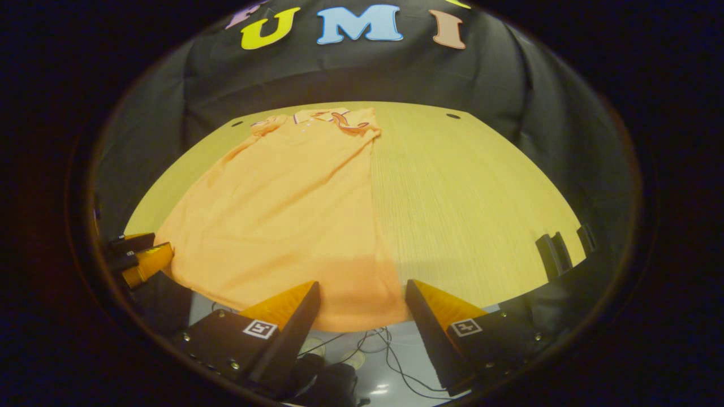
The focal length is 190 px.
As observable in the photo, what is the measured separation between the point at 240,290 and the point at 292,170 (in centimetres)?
20.9

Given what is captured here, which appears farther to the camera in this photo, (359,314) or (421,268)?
(421,268)

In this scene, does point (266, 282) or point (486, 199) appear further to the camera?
point (486, 199)

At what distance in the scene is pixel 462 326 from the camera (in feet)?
0.201

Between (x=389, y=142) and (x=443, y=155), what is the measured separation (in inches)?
4.26

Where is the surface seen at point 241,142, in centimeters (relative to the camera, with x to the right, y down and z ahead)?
(-31.8, -19.8, 36.6)

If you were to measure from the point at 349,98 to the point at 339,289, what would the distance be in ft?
2.467

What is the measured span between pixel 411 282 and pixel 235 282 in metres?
0.172

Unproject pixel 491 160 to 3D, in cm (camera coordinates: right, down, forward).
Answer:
(27.8, -11.6, 30.4)

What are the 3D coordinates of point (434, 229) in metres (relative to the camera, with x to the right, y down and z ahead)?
(0.082, 0.028, 0.193)

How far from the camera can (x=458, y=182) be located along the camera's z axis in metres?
0.252

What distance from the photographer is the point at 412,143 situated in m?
0.333

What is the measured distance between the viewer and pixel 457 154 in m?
0.313

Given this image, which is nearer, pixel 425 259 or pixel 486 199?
pixel 425 259

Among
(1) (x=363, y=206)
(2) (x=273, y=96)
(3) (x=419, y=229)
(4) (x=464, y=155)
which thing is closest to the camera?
(3) (x=419, y=229)

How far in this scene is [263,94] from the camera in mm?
556

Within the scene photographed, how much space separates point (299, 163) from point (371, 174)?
0.123m

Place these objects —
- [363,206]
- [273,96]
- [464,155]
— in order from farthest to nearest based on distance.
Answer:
[273,96]
[464,155]
[363,206]

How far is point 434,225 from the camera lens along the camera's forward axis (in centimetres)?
19.6

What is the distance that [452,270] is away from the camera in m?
0.158

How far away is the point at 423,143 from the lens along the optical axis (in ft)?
1.104

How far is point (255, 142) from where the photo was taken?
0.348m

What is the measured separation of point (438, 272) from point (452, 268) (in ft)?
0.056
